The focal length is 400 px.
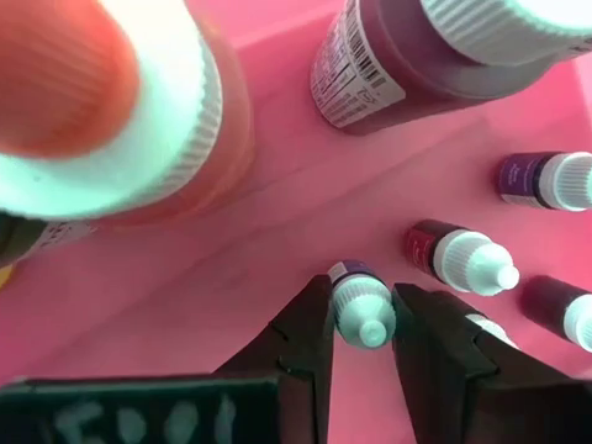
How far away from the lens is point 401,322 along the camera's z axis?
0.093m

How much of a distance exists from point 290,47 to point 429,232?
2.96 inches

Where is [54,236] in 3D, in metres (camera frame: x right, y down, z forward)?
(-0.047, 0.003, 0.083)

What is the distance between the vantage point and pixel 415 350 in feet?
0.272

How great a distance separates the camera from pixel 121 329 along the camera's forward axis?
139mm

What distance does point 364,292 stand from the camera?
0.329 feet

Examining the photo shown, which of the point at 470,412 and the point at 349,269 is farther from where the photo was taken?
the point at 349,269

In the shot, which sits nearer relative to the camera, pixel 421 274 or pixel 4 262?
pixel 4 262

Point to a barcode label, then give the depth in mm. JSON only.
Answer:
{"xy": [354, 72], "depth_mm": 80}

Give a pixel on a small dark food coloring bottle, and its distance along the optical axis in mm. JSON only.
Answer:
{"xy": [360, 306], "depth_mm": 97}

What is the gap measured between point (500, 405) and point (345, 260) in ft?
0.290

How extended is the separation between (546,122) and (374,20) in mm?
113

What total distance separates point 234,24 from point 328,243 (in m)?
0.077

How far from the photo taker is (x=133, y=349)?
0.460ft

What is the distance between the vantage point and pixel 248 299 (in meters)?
0.141

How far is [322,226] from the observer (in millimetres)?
139

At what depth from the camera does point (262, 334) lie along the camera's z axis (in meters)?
0.072

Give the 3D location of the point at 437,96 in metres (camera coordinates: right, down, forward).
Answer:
(0.023, -0.021, 0.064)

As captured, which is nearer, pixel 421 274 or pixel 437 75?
pixel 437 75
